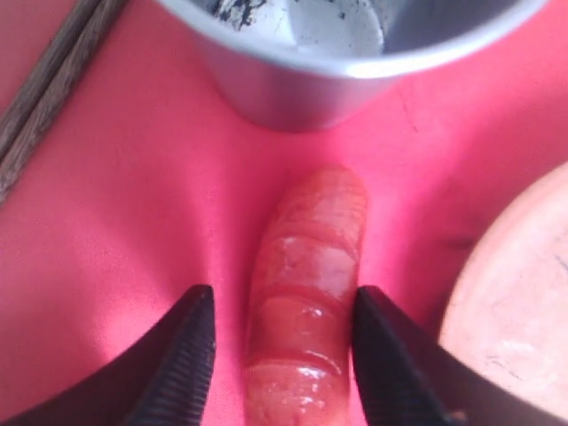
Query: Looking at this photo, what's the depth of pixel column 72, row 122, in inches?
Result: About 5.3 inches.
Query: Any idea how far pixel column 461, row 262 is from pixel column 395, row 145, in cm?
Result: About 4.1 centimeters.
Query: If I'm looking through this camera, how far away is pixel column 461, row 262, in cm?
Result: About 13.5 centimeters.
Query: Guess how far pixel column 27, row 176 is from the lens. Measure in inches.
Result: About 5.2 inches.
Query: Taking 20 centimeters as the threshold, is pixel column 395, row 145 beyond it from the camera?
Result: No.
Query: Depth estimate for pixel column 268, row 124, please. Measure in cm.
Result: About 13.0 centimeters.
